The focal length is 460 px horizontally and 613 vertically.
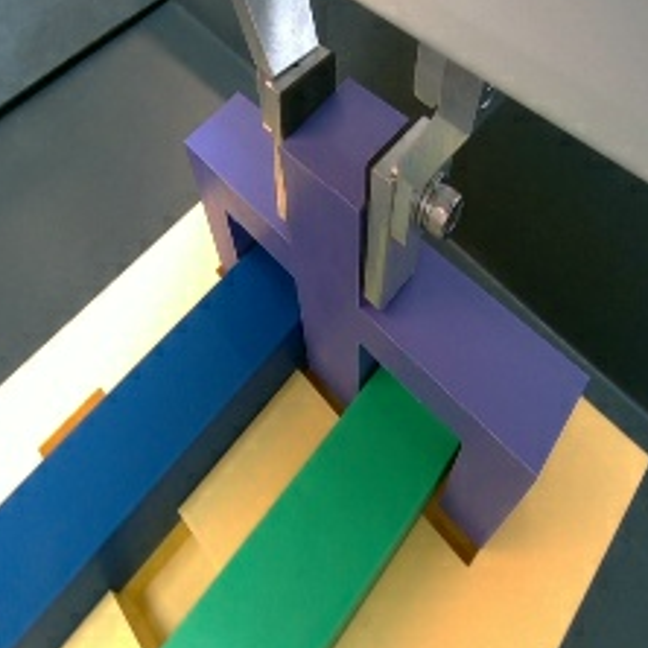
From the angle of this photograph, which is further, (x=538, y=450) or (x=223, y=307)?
(x=223, y=307)

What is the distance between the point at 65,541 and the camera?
15.7cm

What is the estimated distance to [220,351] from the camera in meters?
0.187

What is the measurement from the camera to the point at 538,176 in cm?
24.7

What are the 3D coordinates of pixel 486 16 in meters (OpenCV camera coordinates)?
(0.025, -0.036, 0.071)

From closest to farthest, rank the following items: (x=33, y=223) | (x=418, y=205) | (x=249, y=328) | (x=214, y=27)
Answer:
(x=418, y=205), (x=249, y=328), (x=33, y=223), (x=214, y=27)

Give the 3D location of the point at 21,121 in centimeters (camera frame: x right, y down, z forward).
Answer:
(-24.9, -12.6, 37.1)

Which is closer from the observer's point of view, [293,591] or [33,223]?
[293,591]

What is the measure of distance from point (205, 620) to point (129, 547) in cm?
4.6

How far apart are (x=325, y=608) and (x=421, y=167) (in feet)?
0.349

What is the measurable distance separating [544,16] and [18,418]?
232mm

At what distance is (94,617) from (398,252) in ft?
0.507

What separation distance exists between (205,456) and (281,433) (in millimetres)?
33

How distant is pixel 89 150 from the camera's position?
0.355 metres

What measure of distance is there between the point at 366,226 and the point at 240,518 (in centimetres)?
10.9

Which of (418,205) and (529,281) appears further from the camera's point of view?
(529,281)

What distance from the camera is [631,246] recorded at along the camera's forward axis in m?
0.227

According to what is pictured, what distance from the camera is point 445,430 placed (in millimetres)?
170

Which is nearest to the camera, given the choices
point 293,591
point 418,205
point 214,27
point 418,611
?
point 418,205

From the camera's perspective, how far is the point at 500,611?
0.556ft

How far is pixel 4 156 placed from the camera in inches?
14.00

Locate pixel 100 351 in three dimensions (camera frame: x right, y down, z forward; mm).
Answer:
(-109, 10, 220)

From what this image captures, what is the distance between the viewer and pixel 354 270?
137 millimetres
